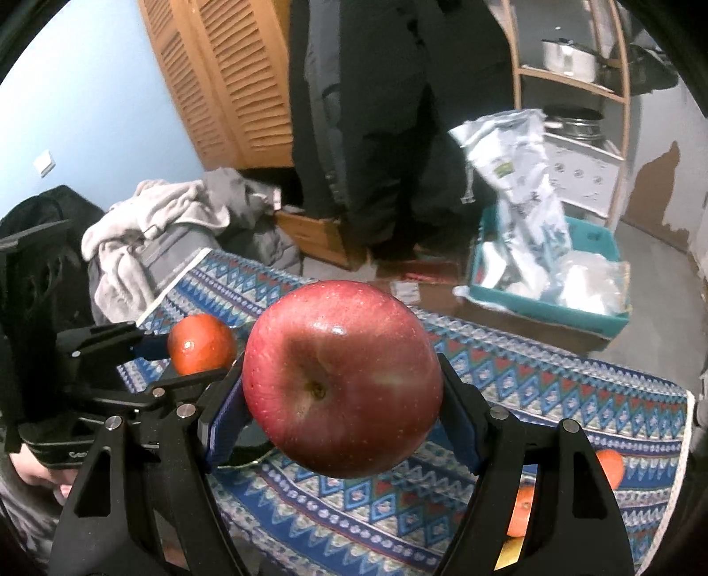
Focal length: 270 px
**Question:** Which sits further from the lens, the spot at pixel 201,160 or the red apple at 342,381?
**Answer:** The spot at pixel 201,160.

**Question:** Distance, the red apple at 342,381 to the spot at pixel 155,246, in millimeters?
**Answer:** 708 millimeters.

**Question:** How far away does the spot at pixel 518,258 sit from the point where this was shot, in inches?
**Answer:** 17.4 inches.

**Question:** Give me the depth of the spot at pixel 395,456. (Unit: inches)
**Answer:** 2.8 inches.

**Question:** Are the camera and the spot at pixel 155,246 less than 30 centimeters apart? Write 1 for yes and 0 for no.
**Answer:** 0

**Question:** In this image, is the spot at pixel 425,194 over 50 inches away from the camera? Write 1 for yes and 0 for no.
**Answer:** 0

